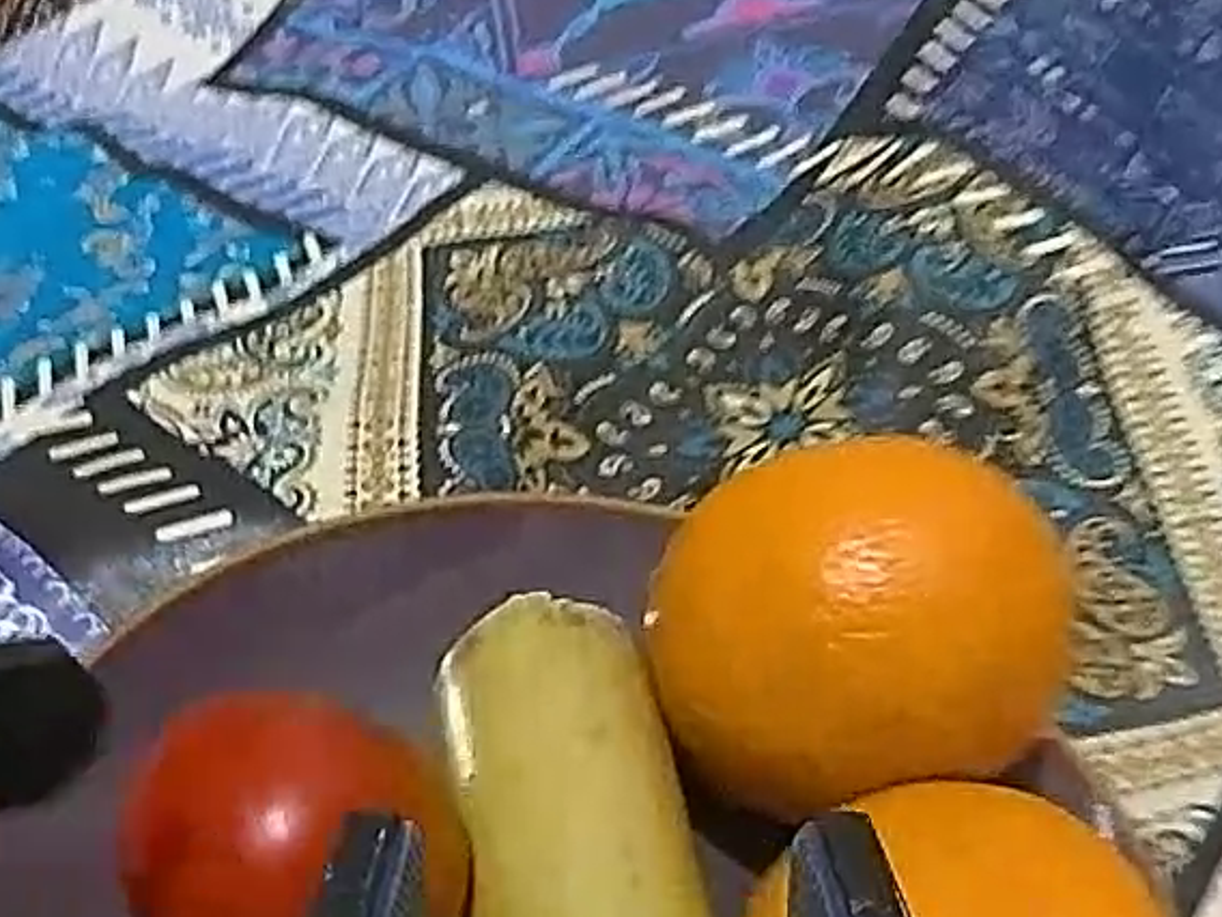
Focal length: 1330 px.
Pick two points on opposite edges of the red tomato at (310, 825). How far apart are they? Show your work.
Physical size ≈ 4.7 cm
Endpoints: (118, 848), (451, 809)
Size in the image = √((451 - 118)² + (848 - 809)²) = 335 px
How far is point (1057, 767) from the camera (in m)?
0.214
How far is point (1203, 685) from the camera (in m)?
0.240
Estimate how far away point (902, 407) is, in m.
0.267
